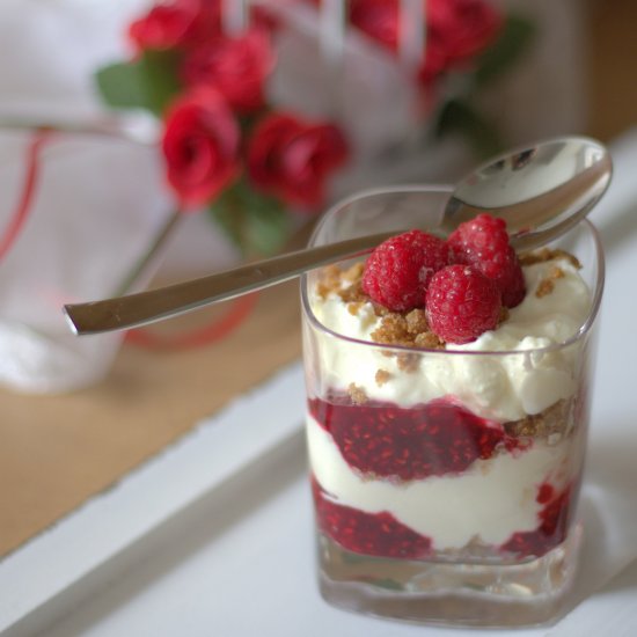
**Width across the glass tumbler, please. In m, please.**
0.062 m

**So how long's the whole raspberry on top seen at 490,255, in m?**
0.022 m

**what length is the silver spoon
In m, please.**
0.140 m

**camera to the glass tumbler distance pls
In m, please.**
0.343 m

